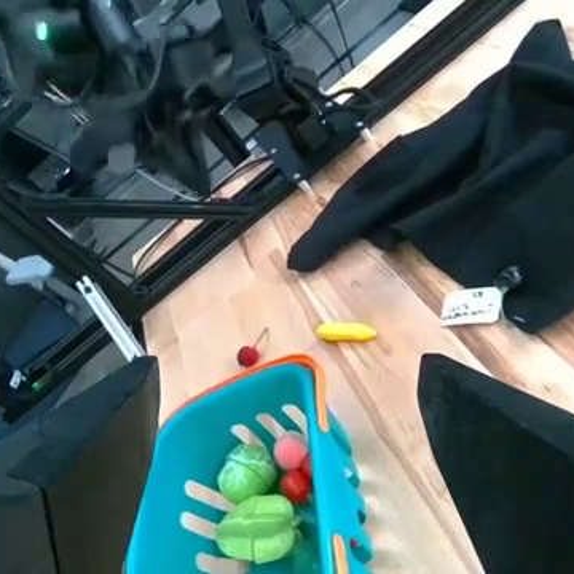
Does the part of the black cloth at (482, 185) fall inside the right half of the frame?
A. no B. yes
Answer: B.
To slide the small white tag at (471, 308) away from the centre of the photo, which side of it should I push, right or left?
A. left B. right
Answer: A.
